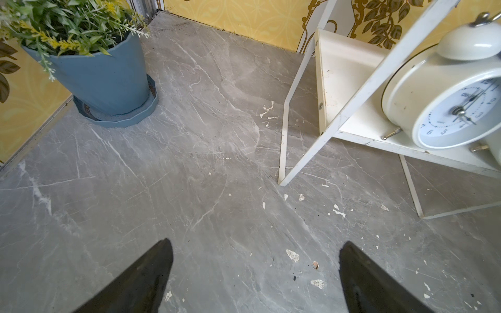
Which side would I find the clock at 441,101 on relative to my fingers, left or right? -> Hmm, right.
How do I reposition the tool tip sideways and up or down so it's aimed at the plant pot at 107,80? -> Slide 0.210 meters to the left and 0.059 meters up.
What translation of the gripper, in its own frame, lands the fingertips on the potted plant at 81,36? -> 0.211 meters to the left, 0.109 meters up and 0.190 meters forward, relative to the hand.
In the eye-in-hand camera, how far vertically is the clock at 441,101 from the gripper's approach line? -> Estimate: 0.060 meters up.
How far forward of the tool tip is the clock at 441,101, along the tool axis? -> Close to 0.071 meters.
